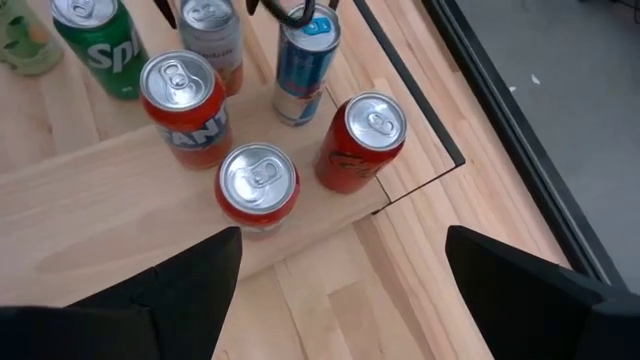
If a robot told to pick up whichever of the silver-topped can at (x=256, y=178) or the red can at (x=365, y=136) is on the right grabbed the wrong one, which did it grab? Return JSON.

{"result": "the silver-topped can"}

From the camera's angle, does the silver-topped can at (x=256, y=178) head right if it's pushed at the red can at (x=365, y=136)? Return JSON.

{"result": "yes"}

